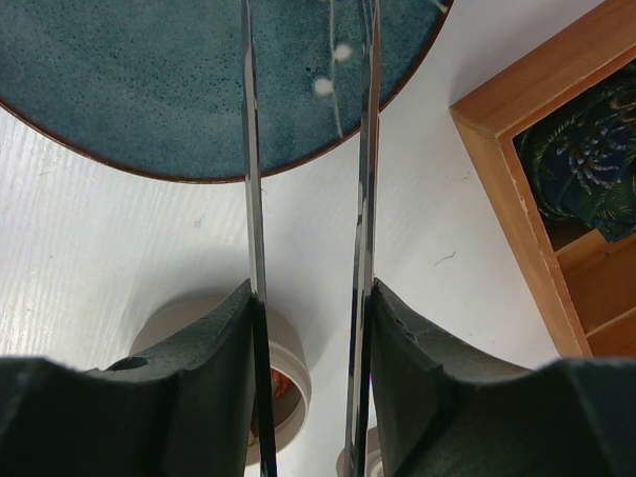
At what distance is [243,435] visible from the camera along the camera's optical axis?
100 millimetres

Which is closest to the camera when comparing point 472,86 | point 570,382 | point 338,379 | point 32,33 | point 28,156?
point 570,382

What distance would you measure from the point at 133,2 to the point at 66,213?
11.2cm

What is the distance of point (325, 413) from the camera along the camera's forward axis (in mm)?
343

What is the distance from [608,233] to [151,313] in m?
0.258

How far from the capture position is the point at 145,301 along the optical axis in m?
0.253

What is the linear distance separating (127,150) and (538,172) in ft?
0.639

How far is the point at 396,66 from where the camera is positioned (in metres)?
0.181

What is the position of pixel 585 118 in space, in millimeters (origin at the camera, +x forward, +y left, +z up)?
(189, -125, 56)

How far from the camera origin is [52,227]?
21.8 centimetres

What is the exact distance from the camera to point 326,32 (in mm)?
181

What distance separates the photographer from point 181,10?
170mm

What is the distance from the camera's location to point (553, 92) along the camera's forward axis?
0.179 metres

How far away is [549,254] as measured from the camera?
22.4 centimetres

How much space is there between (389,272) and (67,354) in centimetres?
21.6

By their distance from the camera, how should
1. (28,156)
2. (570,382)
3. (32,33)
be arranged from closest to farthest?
(570,382) < (32,33) < (28,156)

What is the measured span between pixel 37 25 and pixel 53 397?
7.20 inches

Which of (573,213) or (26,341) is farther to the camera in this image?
(26,341)

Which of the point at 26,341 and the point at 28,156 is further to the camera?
the point at 26,341

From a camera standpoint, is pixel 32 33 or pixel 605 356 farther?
pixel 605 356

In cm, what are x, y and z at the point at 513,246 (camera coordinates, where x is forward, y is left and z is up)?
(27.4, -13.1, -0.6)

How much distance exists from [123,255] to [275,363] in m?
0.106

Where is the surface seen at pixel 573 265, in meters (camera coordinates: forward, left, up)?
(0.297, -0.186, -0.020)
